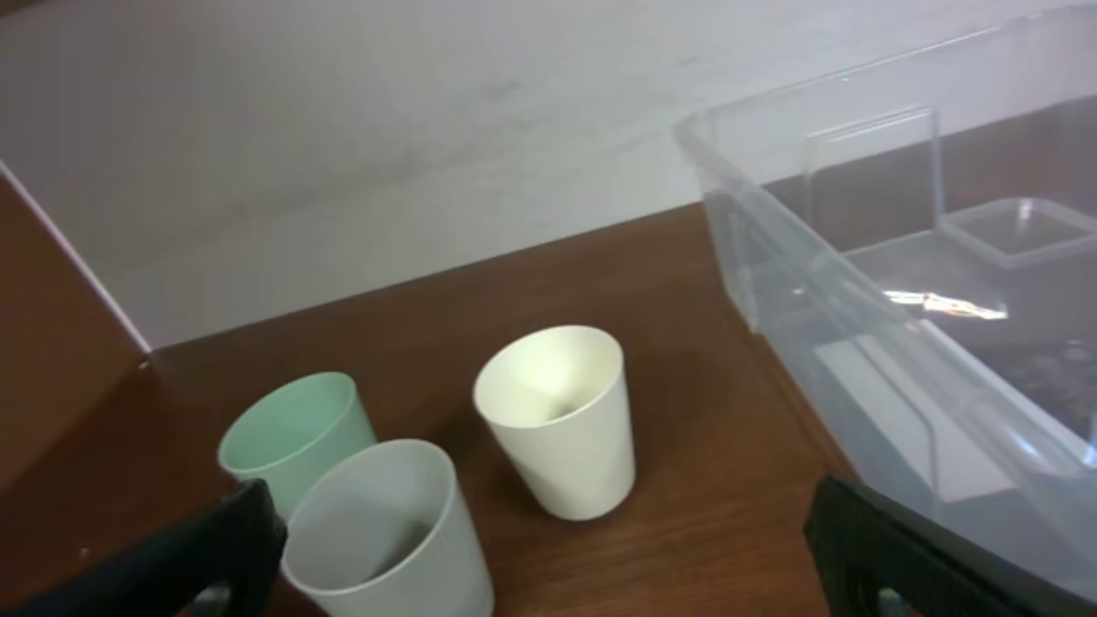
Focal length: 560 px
(1) If this photo were flipped horizontally, which side would the mint-green cup seen at (x=264, y=444) be on, left or right?
Solution: Right
(2) If the mint-green cup seen at (x=264, y=444) is tapped gently on its left side as the camera sees it, so it shifts a bit, are the white plastic cup seen at (x=551, y=393) and the mint-green cup seen at (x=264, y=444) closer together or further apart afterwards?
Solution: Closer together
